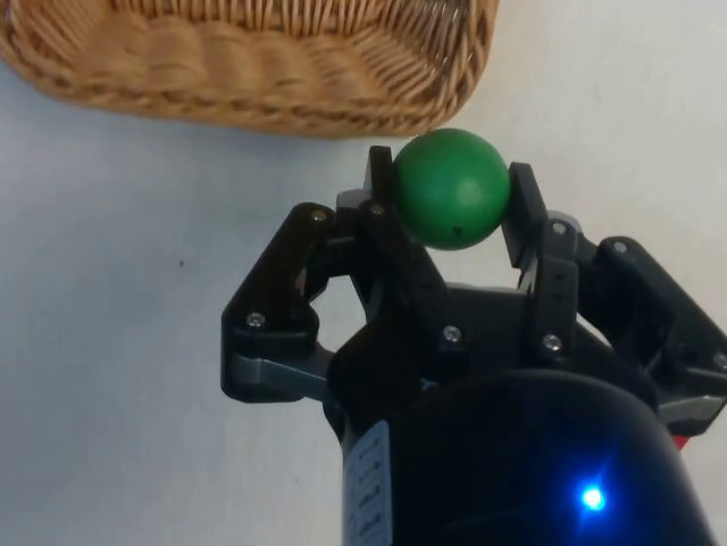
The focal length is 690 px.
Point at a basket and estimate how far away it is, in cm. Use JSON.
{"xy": [332, 68], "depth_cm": 30.3}
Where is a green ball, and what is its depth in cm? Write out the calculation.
Location: (452, 184)
Opposite edges: (451, 128), (454, 248)
Apparent size = √((454 − 451)² + (248 − 128)²) = 120 px
True size ≈ 3.9 cm
Depth = focal length × true size / apparent size = 690 × 3.9 / 120 = 22.4 cm
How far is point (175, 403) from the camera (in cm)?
41.5
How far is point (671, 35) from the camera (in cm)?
36.1
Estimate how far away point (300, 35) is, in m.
0.315
